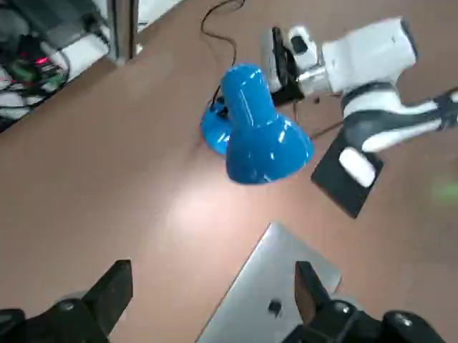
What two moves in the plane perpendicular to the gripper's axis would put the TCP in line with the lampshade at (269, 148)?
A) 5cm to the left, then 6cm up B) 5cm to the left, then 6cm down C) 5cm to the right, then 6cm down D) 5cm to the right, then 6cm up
D)
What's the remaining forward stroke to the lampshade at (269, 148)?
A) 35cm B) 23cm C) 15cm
C)
